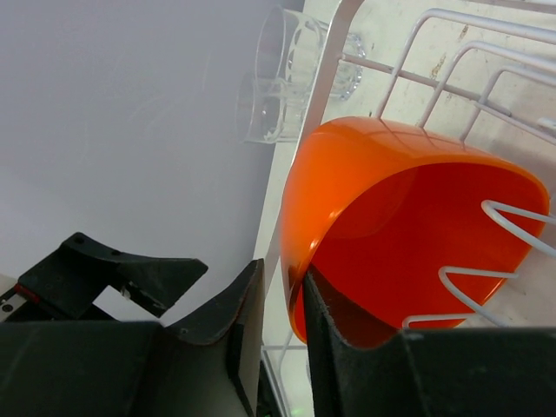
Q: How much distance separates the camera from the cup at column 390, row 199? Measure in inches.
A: 7.5 inches.
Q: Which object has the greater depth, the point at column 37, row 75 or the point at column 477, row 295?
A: The point at column 37, row 75.
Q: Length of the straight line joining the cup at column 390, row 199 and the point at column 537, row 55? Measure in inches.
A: 4.3 inches.
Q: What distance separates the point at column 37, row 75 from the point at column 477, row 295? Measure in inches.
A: 21.9 inches.
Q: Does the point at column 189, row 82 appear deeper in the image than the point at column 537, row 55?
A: Yep.
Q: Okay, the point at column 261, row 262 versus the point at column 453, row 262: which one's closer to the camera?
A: The point at column 261, row 262.
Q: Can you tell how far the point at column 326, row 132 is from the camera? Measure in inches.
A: 5.7 inches.
